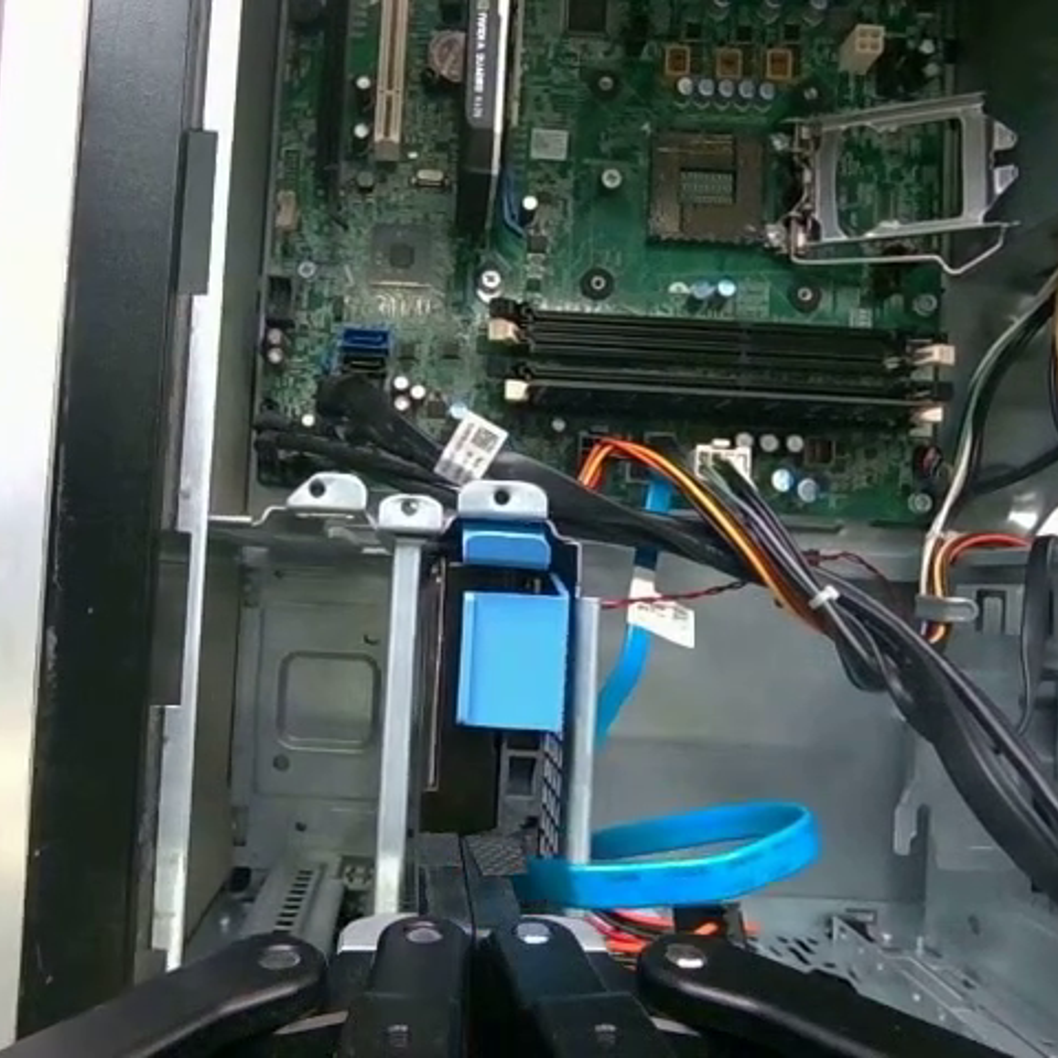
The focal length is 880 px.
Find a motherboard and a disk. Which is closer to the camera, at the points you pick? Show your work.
Motherboard: pixel (631, 221), depth ~ 31.6 cm
Disk: pixel (505, 651), depth ~ 17.0 cm
Compare the depths: 17.0 < 31.6
Answer: disk
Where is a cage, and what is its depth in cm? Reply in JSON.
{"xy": [292, 684], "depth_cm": 32.4}
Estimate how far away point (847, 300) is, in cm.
31.3
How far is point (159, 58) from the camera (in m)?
0.159
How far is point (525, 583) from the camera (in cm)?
17.7
